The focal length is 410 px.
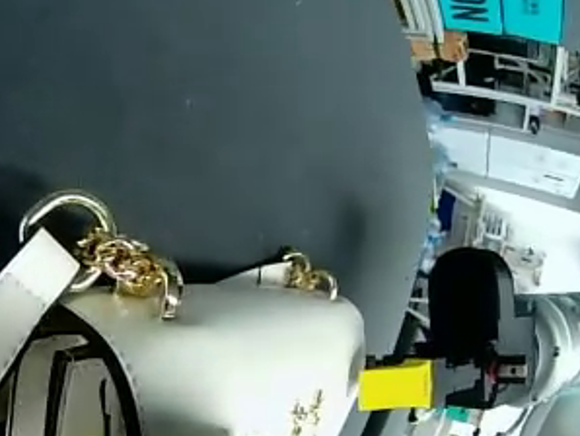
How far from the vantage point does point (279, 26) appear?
213mm

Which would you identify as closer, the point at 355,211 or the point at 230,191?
the point at 230,191

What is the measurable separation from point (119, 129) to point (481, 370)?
0.238 m

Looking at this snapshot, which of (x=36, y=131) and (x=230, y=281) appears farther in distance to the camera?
(x=230, y=281)

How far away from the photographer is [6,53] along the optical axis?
0.089 metres

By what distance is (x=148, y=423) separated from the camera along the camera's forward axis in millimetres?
82

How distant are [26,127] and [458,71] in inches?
152.48

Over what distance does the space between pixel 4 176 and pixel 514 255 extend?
5.696 meters

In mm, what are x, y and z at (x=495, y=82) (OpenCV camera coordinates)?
(1954, -1300, 3344)

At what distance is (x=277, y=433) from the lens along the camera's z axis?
0.134 meters

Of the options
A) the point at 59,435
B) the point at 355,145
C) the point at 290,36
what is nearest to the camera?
the point at 59,435

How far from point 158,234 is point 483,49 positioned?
12.114 feet

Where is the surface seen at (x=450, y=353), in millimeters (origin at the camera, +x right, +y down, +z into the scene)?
(115, 85, 260)

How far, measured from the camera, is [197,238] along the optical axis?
175 millimetres

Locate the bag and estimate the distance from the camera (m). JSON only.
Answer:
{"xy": [218, 382], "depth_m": 0.107}

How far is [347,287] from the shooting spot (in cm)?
37.5

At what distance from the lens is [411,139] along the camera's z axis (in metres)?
0.539

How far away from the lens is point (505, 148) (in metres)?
3.854
